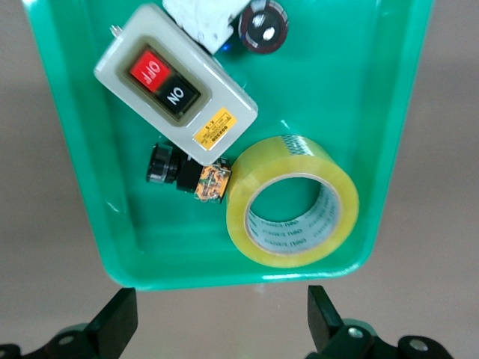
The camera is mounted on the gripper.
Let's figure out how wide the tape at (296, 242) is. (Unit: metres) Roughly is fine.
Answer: 0.11 m
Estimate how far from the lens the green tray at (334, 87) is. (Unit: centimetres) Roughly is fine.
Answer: 24 cm
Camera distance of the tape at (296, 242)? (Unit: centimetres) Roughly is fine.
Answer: 27 cm
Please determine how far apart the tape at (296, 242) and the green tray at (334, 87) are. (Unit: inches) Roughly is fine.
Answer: 6 in
